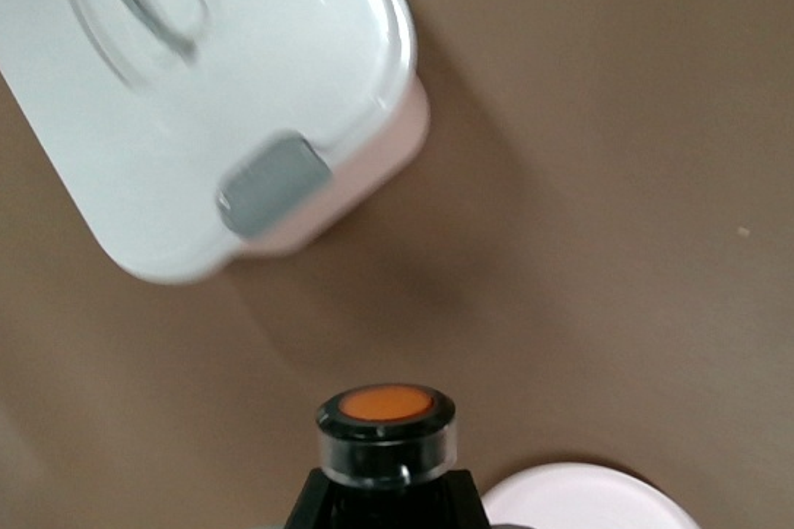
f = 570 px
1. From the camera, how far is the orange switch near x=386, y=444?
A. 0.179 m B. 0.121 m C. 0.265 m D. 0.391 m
B.
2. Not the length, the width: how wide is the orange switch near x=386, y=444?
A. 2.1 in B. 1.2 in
B.
